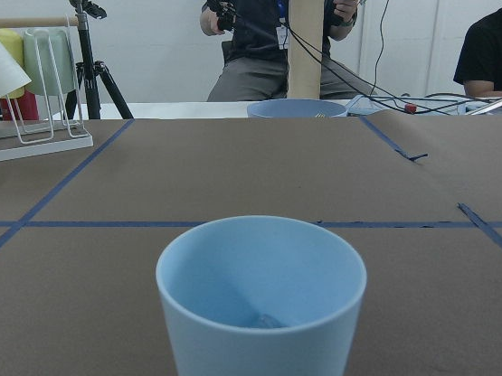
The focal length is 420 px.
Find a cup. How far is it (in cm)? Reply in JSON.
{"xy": [261, 292], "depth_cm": 19.7}
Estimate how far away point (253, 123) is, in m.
0.699
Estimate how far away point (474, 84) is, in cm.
158.2
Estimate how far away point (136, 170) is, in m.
0.502
